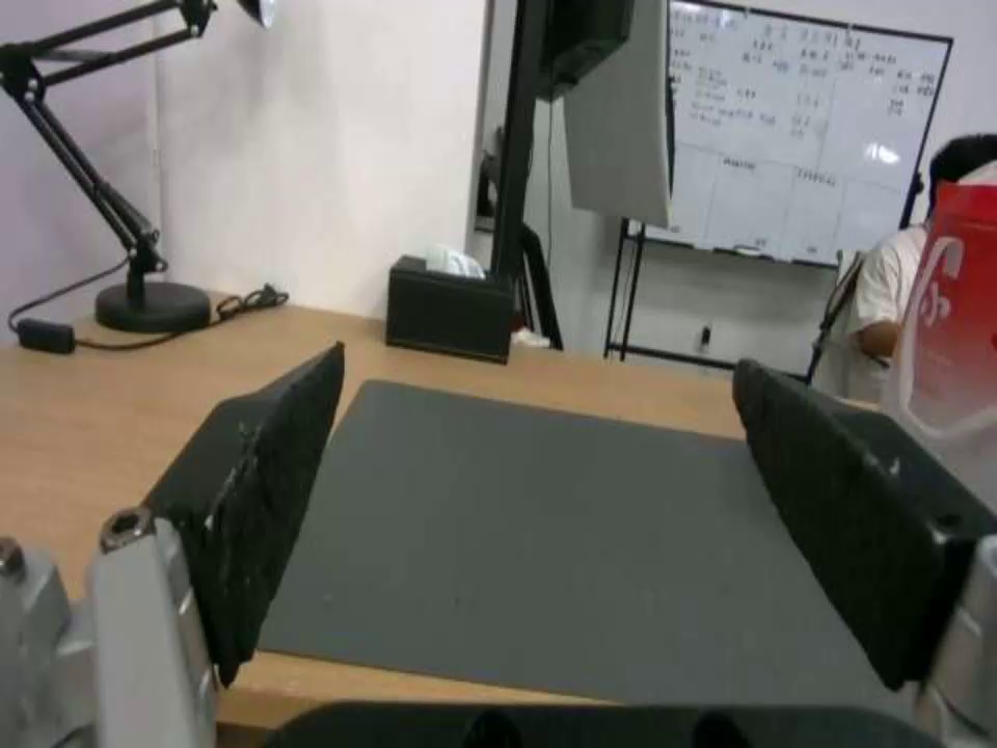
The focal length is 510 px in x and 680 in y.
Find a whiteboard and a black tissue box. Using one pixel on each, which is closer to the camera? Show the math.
Whiteboard: at (801, 123), depth ≈ 281.3 cm
Black tissue box: at (441, 313), depth ≈ 78.7 cm
Depths: 78.7 < 281.3
Closer to the camera: black tissue box
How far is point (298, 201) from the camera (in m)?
0.867
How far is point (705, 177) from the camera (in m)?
2.901
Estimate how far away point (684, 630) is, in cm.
38.1
